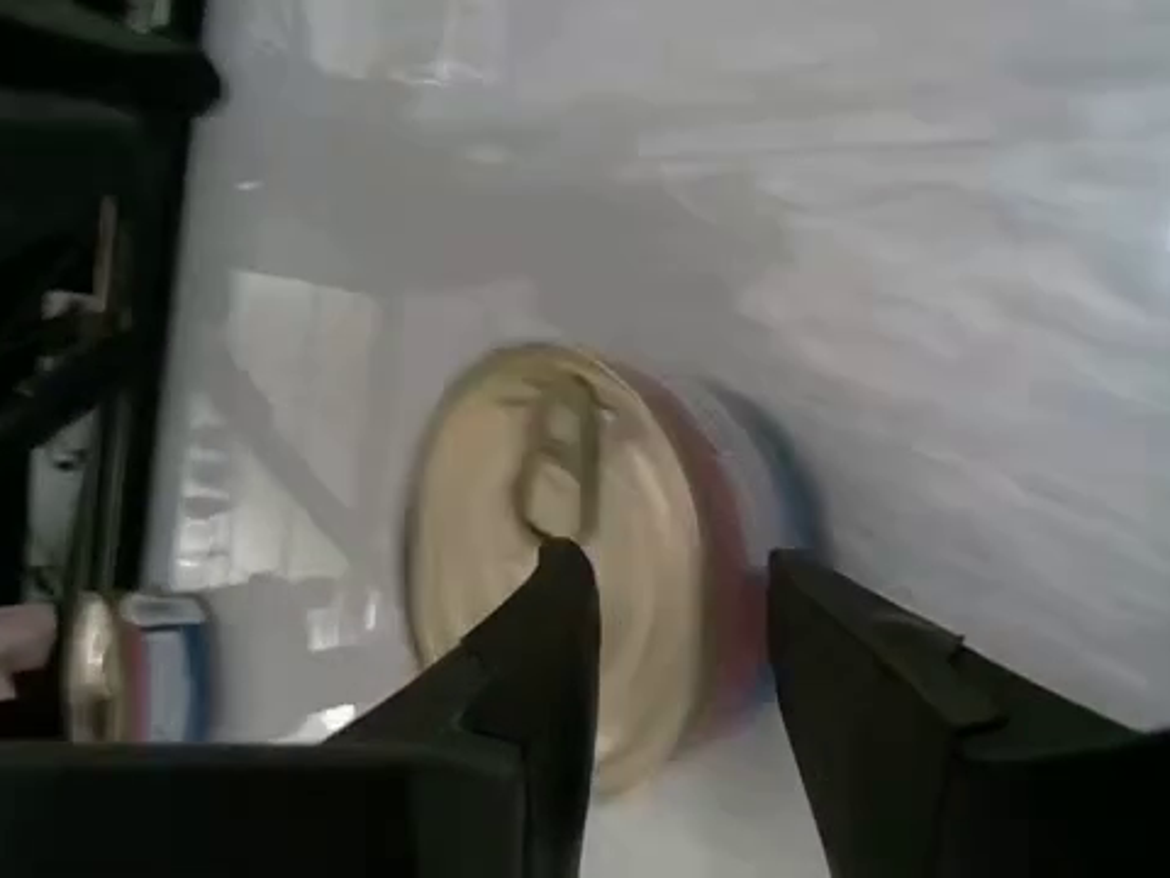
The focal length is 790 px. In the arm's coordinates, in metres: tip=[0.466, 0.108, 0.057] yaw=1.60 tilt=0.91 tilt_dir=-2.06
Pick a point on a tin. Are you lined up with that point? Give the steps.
Tin: pixel (642, 584)
Where the gripper would land, going straight down: (886, 548)
Gap right in the image ≈ -0.020 m
Gap up in the image ≈ -0.005 m
Image right, in the arm's axes = (cos(yaw), sin(yaw)) = (cos(1.60), sin(1.60)) = (-0.029, 1.000)
Image up, in the arm's axes = (-sin(yaw), cos(yaw)) = (-1.000, -0.029)
Move = gap right × image right + gap up × image up = -0.020 × (-0.029, 1.000) + (-0.005) × (-1.000, -0.029) = (0.006, -0.020) m
Target = tip + move = (0.466, 0.108) + (0.006, -0.020) = (0.472, 0.088) m
Length of the move = √(0.006² + (-0.020)²) = 0.021 m
Lined up (within 0.02 m)? 0.021 ≥ 0.02, so no
